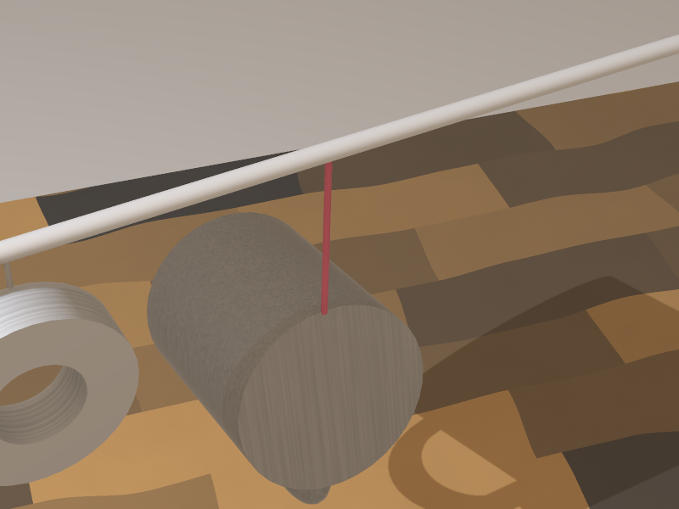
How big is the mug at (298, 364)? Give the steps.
Actual span ≈ 12.0 cm
Edge pixels: (177, 243), (386, 452)
Apparent span = √((386 − 177)² + (452 − 243)²) = 296 px
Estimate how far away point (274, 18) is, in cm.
252.6
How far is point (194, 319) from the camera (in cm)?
53.6
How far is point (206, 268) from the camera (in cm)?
54.5
